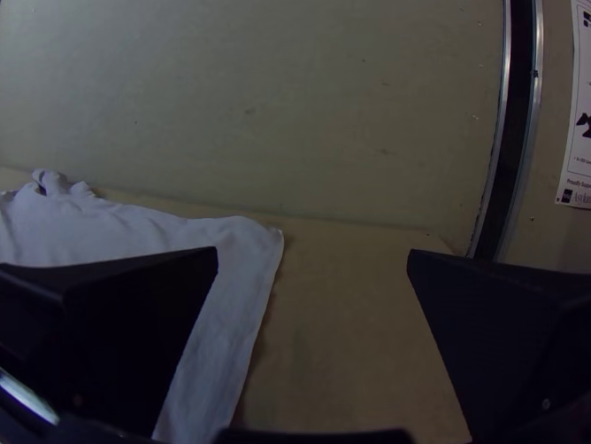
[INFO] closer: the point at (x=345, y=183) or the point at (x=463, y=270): The point at (x=463, y=270).
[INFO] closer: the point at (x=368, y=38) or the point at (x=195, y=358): The point at (x=195, y=358).
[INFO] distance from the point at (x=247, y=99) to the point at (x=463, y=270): 526mm.
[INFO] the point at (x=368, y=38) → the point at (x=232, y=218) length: 395mm.
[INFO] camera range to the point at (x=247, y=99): 523mm.
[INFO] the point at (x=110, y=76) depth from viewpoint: 520mm.
